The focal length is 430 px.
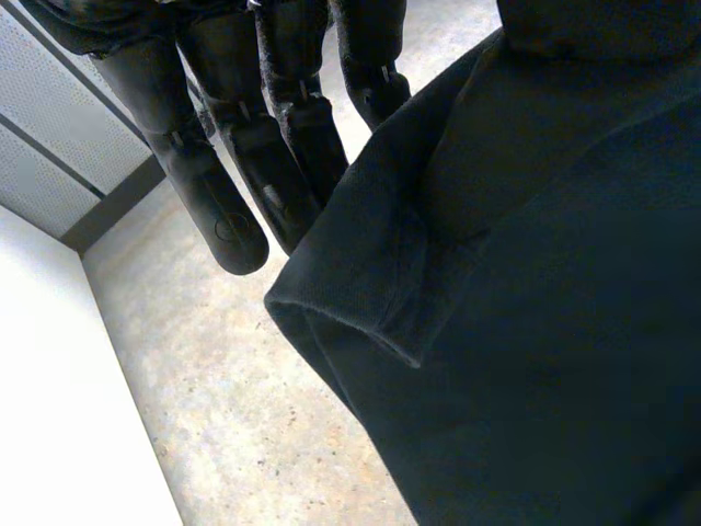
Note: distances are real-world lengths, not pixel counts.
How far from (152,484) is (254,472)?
18.8 centimetres

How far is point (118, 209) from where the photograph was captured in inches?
51.73

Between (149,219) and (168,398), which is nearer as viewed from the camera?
(168,398)

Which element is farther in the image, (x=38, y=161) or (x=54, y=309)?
(x=38, y=161)

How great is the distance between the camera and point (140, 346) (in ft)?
3.018

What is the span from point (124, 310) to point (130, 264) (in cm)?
15.3

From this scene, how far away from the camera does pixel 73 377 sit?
0.769 meters

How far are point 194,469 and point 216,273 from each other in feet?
1.338

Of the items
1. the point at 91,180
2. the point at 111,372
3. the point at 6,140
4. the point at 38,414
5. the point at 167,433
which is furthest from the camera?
the point at 91,180

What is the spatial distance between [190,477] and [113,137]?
98.4 centimetres

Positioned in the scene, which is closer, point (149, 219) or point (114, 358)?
point (114, 358)

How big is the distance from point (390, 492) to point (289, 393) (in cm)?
22.4

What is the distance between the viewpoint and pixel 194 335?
86.5 cm

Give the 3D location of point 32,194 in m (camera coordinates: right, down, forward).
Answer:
(-0.869, -0.197, 1.160)

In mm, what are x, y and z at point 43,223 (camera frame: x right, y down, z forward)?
(-876, -124, 1211)

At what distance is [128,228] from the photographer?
48.93 inches

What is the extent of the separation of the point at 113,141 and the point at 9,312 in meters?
0.637

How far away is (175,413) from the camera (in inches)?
30.44

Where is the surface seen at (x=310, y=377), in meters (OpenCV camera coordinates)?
(-0.066, 0.177, 0.688)

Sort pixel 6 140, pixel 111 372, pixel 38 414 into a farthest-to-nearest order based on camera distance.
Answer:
pixel 6 140
pixel 111 372
pixel 38 414

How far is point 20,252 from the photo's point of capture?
1007 millimetres

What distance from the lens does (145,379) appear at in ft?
2.820

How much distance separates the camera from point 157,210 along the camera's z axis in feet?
4.026
